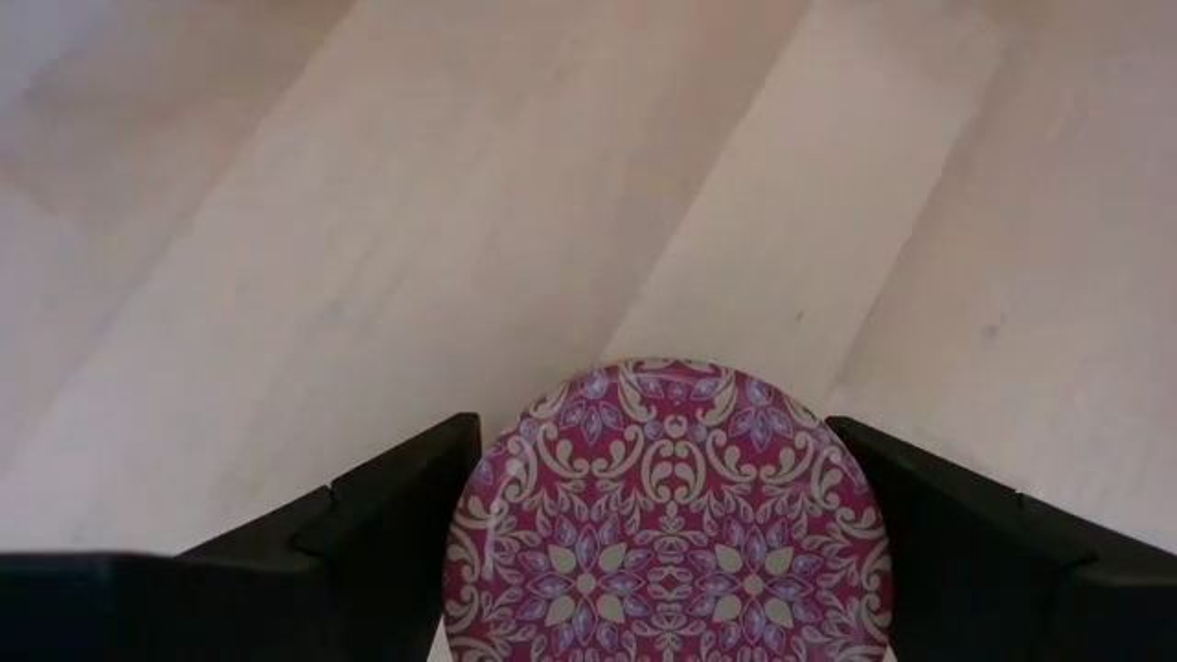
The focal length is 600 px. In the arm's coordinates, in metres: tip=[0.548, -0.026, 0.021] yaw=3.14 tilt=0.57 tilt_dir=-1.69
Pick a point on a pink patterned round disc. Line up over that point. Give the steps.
Pink patterned round disc: at (672, 525)
Spot straight below the gripper: (648, 441)
Offset right in the picture ≈ -0.002 m
Offset up in the picture ≈ -0.012 m
Picture right, in the arm's axes = (cos(yaw), sin(yaw)) = (cos(3.14), sin(3.14)) = (-1.000, 0.002)
Picture up, in the arm's axes = (-sin(yaw), cos(yaw)) = (-0.002, -1.000)
Move = offset right × picture right + offset up × picture up = -0.002 × (-1.000, 0.002) + (-0.012) × (-0.002, -1.000) = (0.002, 0.012) m
New position = tip + move = (0.548, -0.026) + (0.002, 0.012) = (0.550, -0.014) m
Length of the move = √(0.002² + 0.012²) = 0.012 m
Lined up already (within 0.02 m)? 0.012 < 0.02, so yes
